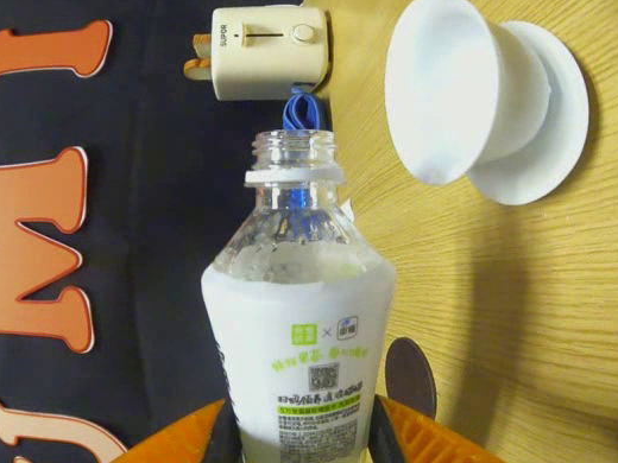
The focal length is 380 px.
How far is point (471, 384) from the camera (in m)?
0.194
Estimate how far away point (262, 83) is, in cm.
46.8
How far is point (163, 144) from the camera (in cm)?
58.1
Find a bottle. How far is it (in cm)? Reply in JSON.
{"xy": [296, 284], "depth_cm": 9.1}
